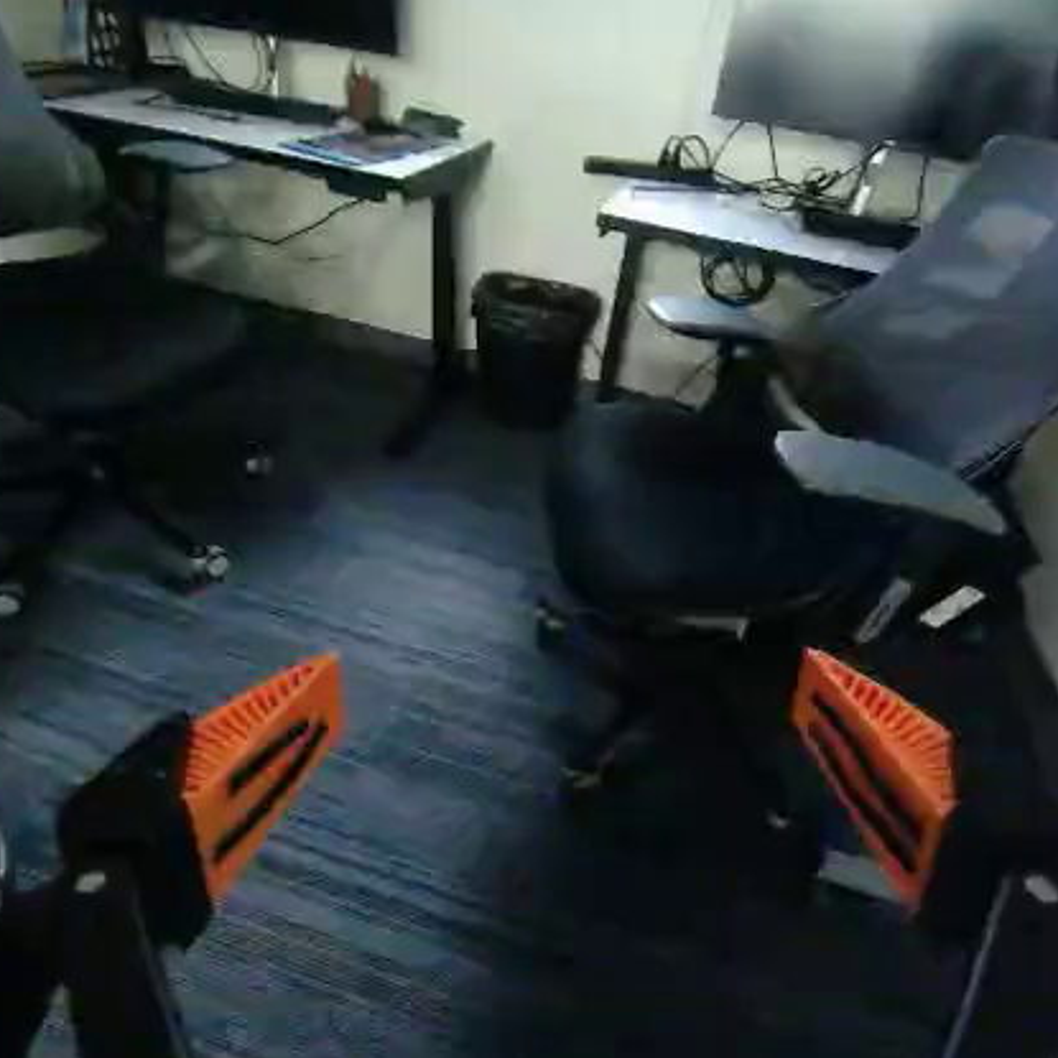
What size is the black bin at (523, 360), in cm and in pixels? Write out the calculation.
Actual size ≈ 43.1 cm
Edges: (509, 423), (541, 281)
Apparent size = √((541 - 509)² + (423 - 281)²) = 146 px
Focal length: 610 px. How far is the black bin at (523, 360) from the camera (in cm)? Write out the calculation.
Distance = focal length × actual size / apparent size = 610 × 43.1 / 146 = 180.1 cm
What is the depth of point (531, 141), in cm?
165.5
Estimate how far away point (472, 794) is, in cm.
105.6
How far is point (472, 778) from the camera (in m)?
1.077
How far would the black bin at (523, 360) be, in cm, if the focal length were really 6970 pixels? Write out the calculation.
Distance = focal length × actual size / apparent size = 6970 × 43.1 / 146 = 2057.6 cm
